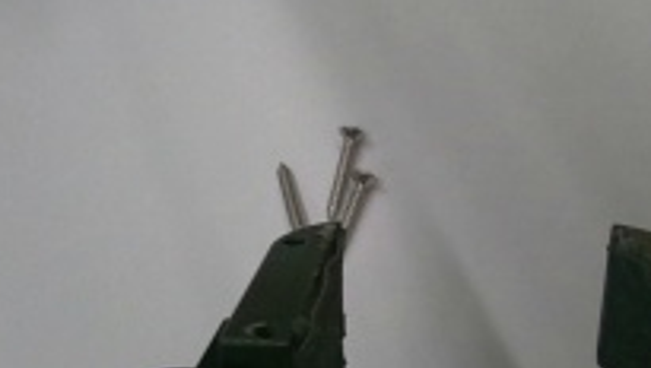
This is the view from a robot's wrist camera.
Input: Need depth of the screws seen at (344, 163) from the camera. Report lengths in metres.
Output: I'd say 0.176 metres.
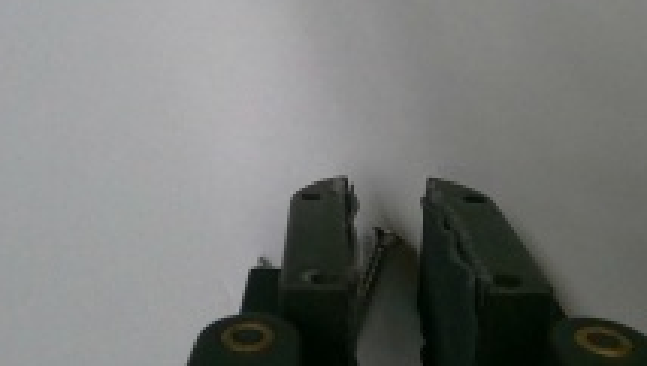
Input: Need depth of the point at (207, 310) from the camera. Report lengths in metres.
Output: I'd say 0.112 metres.
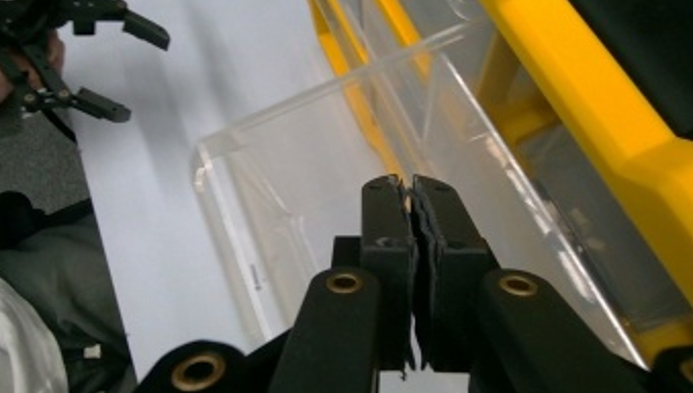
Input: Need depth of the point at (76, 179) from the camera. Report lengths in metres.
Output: I'd say 1.212 metres.
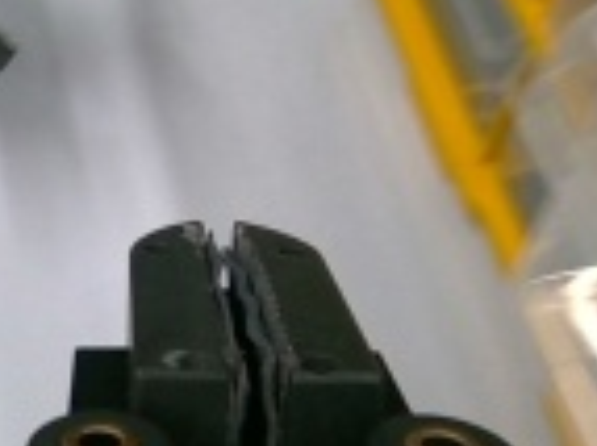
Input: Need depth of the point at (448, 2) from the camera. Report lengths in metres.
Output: I'd say 0.435 metres.
